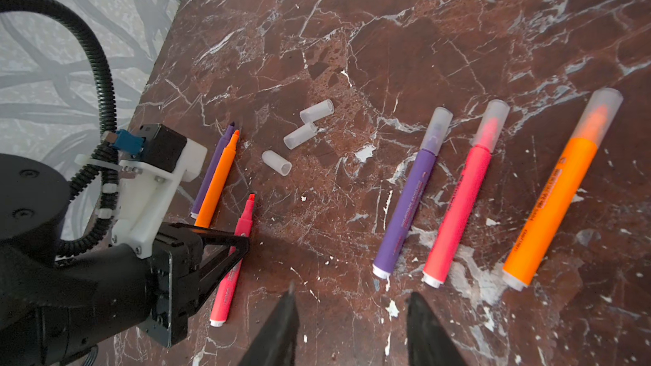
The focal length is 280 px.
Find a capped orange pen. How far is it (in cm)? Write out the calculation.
Location: (558, 194)
Opposite edges: (510, 286), (612, 88)
Size in pixels = √((612 − 510)² + (286 − 88)²) = 223 px
Physical size ≈ 13.5 cm
Distance from the camera = focal length × physical size ÷ size in pixels = 280 × 13.5 ÷ 223 = 17.0 cm
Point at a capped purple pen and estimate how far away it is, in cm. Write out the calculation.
Location: (410, 199)
Opposite edges: (379, 278), (444, 107)
Size in pixels = √((444 − 379)² + (278 − 107)²) = 183 px
Physical size ≈ 13.7 cm
Distance from the camera = focal length × physical size ÷ size in pixels = 280 × 13.7 ÷ 183 = 21.0 cm
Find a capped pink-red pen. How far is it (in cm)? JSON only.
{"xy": [459, 199], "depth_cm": 20.3}
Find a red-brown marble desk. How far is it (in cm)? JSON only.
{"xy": [520, 0], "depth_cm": 24.4}
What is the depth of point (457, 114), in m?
0.238
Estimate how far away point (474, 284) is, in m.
0.193
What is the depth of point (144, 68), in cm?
64.6
